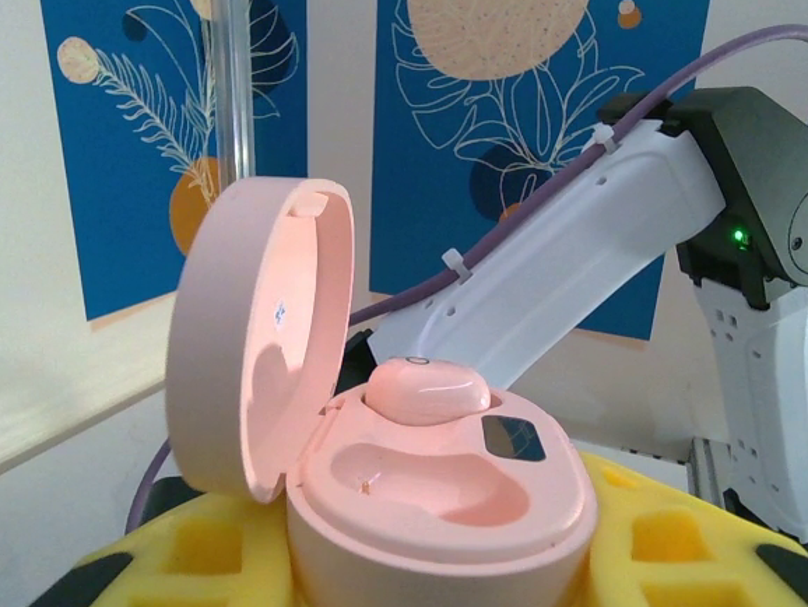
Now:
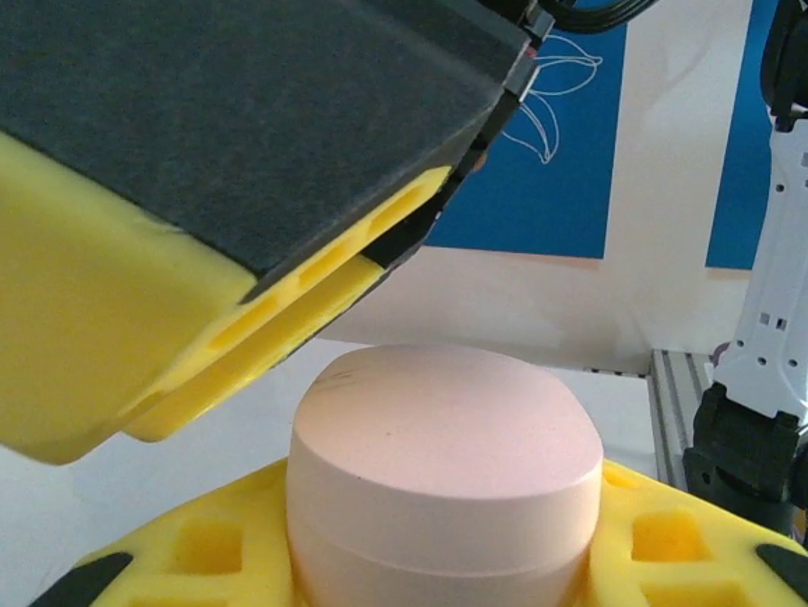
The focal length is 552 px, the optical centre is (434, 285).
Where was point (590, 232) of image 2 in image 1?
[637, 312]
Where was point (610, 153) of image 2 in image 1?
hidden
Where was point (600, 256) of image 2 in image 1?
[646, 337]
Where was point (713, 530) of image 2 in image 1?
on the gripper
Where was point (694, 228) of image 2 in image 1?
hidden
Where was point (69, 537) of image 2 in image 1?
hidden
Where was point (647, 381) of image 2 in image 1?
[687, 468]
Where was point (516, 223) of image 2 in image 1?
hidden
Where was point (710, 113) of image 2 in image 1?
hidden
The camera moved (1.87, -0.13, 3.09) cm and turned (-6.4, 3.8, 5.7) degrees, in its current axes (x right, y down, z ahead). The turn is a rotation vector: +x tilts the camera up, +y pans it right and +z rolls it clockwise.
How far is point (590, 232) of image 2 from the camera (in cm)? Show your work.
Match in image 1: (637, 312)
Lens distortion: small
Without the rotation = (637, 312) rotated by (6.4, -3.8, -5.7) degrees = (595, 232)
Parallax in x = 595 - 590 = 5 px, too small to triangulate
Depth by eye ≈ 71.2 cm
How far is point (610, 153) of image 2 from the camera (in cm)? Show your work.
Match in image 1: hidden, so can't triangulate
Depth by eye ≈ 66.8 cm
